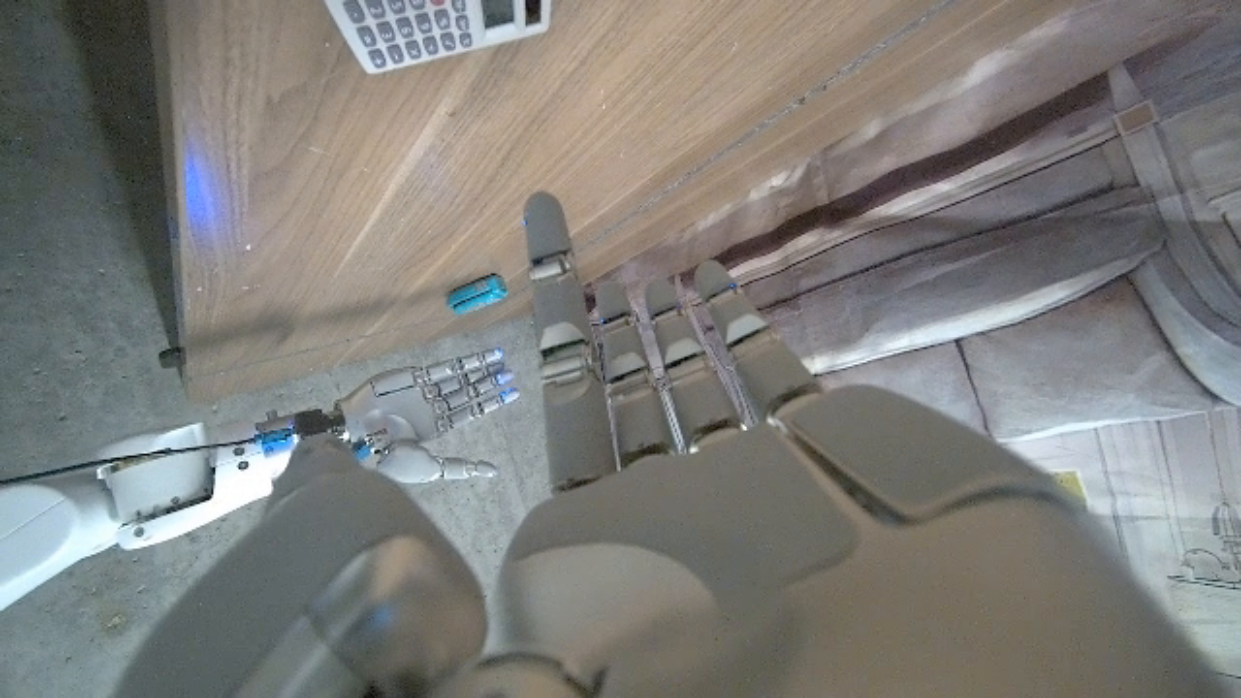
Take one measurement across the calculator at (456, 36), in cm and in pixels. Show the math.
Physical size ≈ 7.7 cm
Opposite edges: (344, 36), (530, 36)
Apparent size = 530 - 344 = 186 px
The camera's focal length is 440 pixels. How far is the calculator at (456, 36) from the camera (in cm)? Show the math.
Distance = focal length × physical size / apparent size = 440 × 7.7 / 186 = 18.2 cm
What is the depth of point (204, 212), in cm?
25.7
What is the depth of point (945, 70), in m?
0.52
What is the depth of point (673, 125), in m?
0.38
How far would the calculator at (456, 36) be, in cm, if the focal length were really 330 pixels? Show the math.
Distance = focal length × physical size / apparent size = 330 × 7.7 / 186 = 13.7 cm
